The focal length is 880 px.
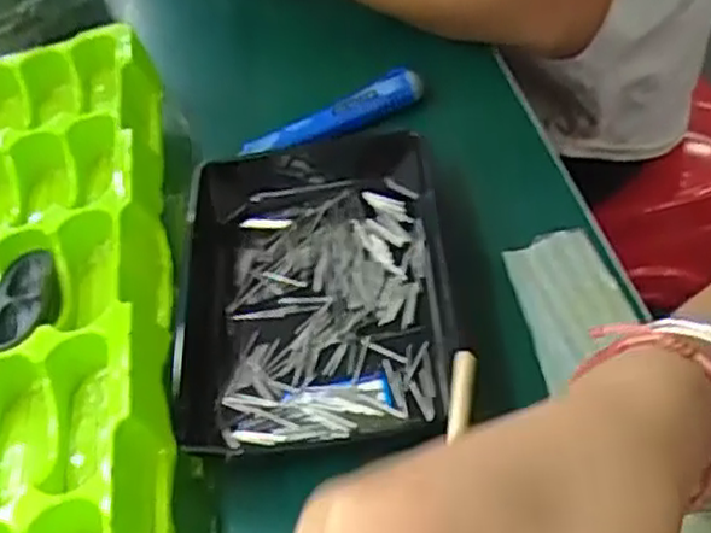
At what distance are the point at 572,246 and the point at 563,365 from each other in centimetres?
6.7

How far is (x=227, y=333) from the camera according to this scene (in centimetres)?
41.4

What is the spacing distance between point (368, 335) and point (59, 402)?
134 mm

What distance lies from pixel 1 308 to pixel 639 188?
57.1cm

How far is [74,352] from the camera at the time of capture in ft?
1.17

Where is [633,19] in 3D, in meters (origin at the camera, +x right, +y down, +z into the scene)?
(0.186, -0.165, 0.591)

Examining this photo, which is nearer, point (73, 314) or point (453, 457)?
point (453, 457)

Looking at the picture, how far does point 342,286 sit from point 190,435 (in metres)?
0.11

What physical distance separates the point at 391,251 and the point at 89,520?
7.65 inches

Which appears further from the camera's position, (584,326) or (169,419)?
(584,326)

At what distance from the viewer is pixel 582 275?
0.40 m

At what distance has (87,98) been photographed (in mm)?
517

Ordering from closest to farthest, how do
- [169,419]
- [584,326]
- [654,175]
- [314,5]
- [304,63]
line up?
1. [169,419]
2. [584,326]
3. [314,5]
4. [304,63]
5. [654,175]

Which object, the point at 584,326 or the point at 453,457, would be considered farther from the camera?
the point at 584,326

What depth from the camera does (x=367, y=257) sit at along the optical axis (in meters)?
0.43

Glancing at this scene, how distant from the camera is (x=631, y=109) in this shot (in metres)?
0.67

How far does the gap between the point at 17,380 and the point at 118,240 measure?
0.234 feet

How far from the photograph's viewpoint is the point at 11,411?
1.214 feet

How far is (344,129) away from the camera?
1.642ft

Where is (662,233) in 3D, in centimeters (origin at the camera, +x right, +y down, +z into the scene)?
(28.2, -3.1, 81.5)

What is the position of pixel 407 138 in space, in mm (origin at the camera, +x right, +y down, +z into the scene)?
(26, -65, 449)

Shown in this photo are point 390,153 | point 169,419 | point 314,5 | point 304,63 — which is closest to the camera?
point 169,419

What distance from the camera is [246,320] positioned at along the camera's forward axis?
41.9 cm
